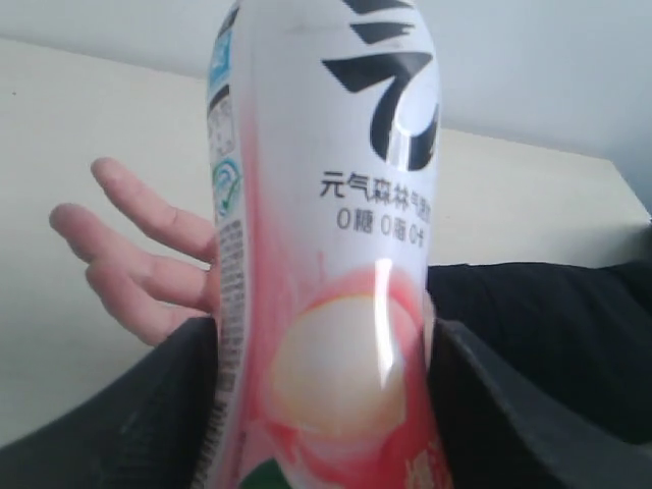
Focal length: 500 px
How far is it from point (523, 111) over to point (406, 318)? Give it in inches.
The distance is about 23.7 inches.

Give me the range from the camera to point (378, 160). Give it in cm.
Estimated at 9.2 centimetres.

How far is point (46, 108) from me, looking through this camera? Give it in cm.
Its depth is about 40.0 centimetres.

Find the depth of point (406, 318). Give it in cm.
It's about 9.2 centimetres away.

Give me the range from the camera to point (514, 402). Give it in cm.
It's roughly 7.7 centimetres from the lens.

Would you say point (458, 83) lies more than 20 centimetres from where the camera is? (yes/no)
Yes.

